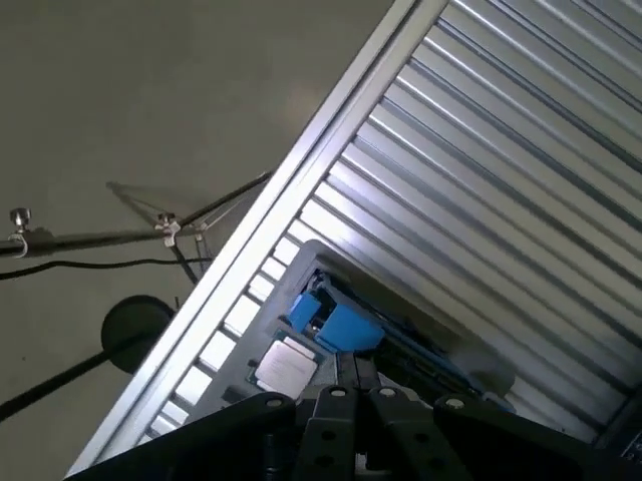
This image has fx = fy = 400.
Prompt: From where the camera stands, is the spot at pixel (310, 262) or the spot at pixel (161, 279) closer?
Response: the spot at pixel (310, 262)

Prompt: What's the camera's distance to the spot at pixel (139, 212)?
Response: 116.6 centimetres

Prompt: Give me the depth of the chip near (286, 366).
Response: 33.0 centimetres

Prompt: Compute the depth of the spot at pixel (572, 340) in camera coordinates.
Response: 34.4 centimetres

